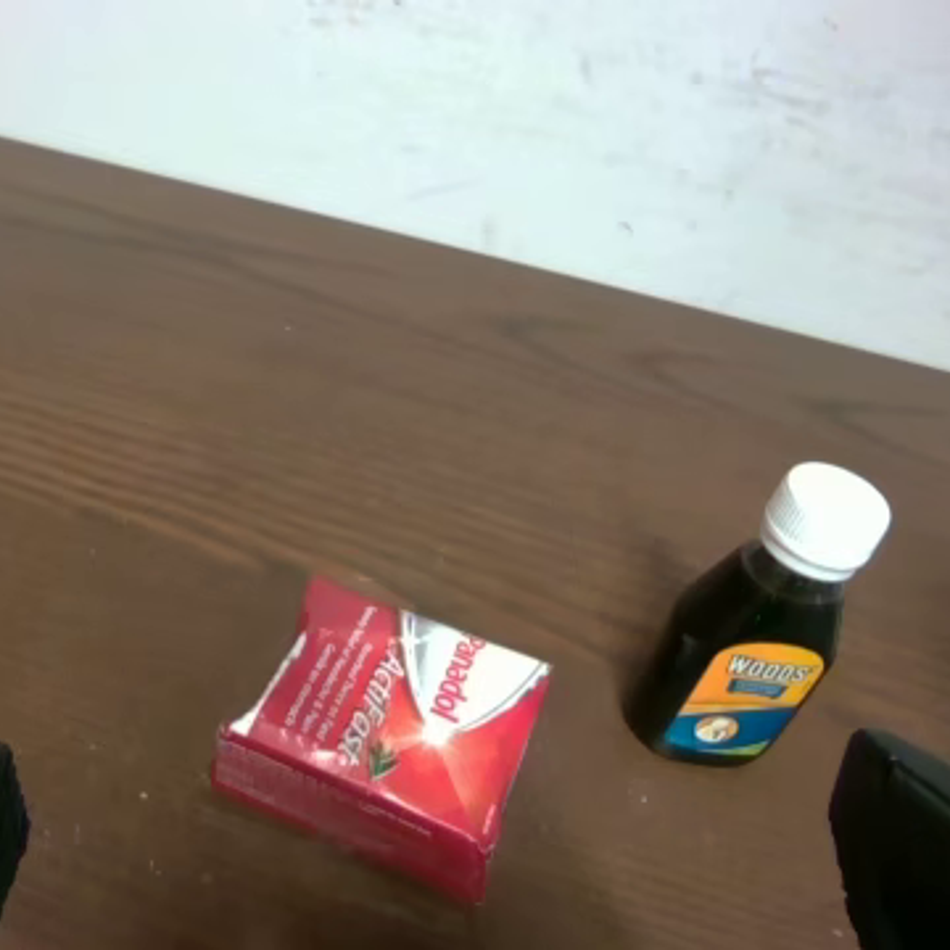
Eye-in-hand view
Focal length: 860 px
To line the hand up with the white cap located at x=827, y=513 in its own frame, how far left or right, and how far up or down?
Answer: 115 mm to the right; 40 mm down
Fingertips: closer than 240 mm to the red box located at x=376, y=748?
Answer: yes
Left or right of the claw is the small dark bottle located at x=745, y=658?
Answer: right
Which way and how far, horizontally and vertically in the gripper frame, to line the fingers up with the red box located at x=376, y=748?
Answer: 8 mm to the left; 104 mm down
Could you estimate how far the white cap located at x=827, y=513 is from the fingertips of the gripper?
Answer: 182 mm
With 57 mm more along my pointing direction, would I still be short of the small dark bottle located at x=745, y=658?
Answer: yes
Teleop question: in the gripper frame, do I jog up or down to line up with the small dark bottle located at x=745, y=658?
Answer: down
